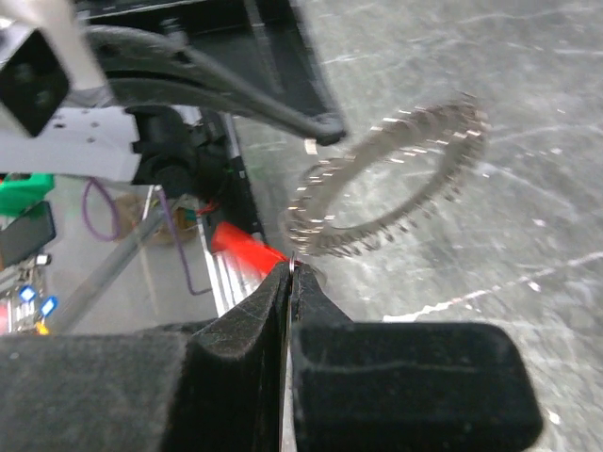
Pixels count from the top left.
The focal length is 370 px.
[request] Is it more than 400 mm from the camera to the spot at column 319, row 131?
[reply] No.
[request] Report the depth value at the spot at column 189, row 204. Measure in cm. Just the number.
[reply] 53.5
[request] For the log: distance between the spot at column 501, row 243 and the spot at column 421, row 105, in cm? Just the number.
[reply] 17.1
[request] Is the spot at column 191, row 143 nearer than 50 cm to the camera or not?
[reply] Yes.
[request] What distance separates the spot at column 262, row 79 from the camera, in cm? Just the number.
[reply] 17.7
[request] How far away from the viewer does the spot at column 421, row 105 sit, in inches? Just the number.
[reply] 16.2
